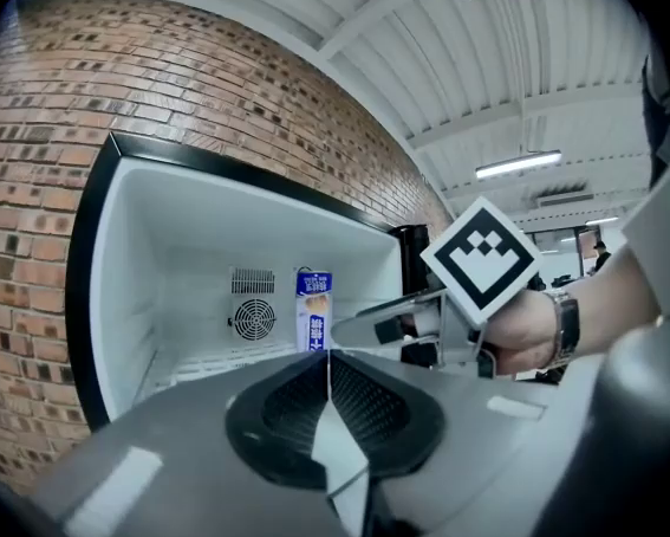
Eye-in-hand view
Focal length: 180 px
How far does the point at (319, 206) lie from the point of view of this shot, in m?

0.184 metres

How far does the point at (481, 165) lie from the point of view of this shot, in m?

2.146 metres

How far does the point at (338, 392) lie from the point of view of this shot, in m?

0.097 metres

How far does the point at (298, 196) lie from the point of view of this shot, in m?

0.166 metres

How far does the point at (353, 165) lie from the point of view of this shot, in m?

0.915 metres

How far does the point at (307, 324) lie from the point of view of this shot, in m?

0.236 metres

